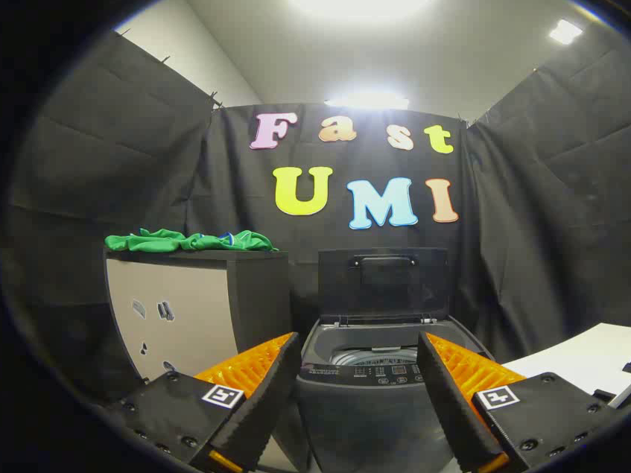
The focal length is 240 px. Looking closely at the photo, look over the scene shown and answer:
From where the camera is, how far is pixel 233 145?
1.284m

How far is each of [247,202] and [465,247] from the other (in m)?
1.185

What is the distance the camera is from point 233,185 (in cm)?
124.8

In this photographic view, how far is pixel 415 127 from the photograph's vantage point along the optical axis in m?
1.340

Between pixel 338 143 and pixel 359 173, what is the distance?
0.271m

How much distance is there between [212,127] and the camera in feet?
4.234

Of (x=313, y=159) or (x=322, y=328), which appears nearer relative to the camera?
(x=322, y=328)

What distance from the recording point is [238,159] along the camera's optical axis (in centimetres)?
126.6

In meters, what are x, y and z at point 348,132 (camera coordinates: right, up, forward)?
(0.172, 0.732, 1.358)

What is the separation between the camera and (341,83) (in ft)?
7.801

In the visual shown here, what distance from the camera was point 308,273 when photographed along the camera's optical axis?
3.768 feet

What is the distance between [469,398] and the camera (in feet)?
0.188

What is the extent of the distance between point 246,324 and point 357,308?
35.2cm

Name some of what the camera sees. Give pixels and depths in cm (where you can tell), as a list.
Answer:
- small grey washing machine (371, 416): 26.7 cm
- crumpled green garment (188, 241): 36.1 cm
- cabinet (200, 312): 31.8 cm
- white tabletop (598, 360)

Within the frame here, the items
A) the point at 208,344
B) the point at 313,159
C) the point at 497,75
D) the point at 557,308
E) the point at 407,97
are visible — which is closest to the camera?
the point at 208,344

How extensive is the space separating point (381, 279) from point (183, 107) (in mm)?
1488

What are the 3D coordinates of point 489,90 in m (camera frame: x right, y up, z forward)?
(1.966, 2.112, 1.858)

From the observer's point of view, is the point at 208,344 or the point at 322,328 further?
the point at 322,328
